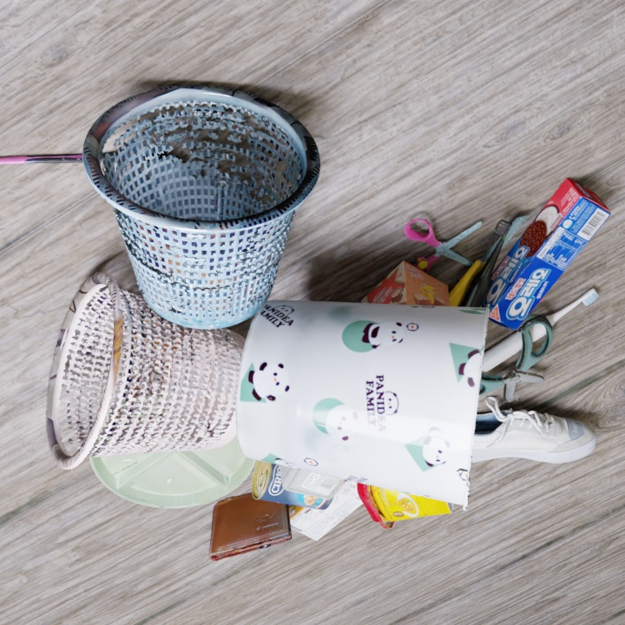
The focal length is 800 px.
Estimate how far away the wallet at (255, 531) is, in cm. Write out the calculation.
Edges: (210, 534), (288, 513)
True size across the view: about 12.2 cm
Size in the image = sqrt((288 - 210)^2 + (534 - 513)^2) = 81 px
Distance from the camera = focal length * true size / size in the image = 800 * 12.2 / 81 = 120.5 cm
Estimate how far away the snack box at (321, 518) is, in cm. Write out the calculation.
Edges: (292, 530), (359, 498)
True size across the view: about 11.8 cm
Size in the image = sqrt((359 - 292)^2 + (530 - 498)^2) = 74 px
Distance from the camera = focal length * true size / size in the image = 800 * 11.8 / 74 = 127.6 cm
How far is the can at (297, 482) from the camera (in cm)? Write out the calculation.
Edges: (251, 478), (334, 495)
True size across the view: about 12.6 cm
Size in the image = sqrt((334 - 251)^2 + (495 - 478)^2) = 85 px
Distance from the camera = focal length * true size / size in the image = 800 * 12.6 / 85 = 118.6 cm
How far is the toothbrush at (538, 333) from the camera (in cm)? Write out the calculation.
Edges: (482, 364), (597, 291)
True size across the view: about 19.6 cm
Size in the image = sqrt((597 - 482)^2 + (364 - 291)^2) = 136 px
Distance from the camera = focal length * true size / size in the image = 800 * 19.6 / 136 = 115.3 cm
